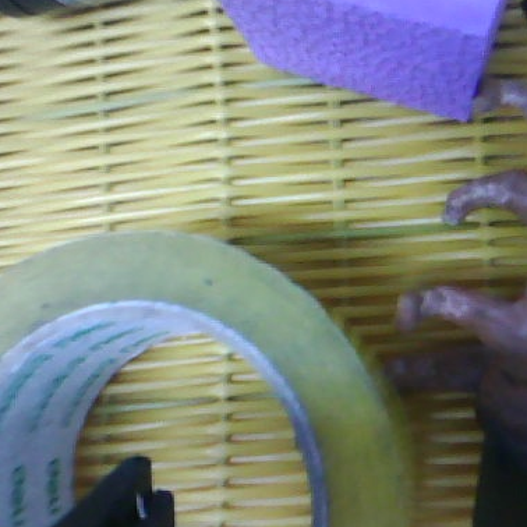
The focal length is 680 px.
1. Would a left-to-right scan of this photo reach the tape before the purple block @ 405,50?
yes
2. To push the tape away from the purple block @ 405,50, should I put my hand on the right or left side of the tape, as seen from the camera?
right
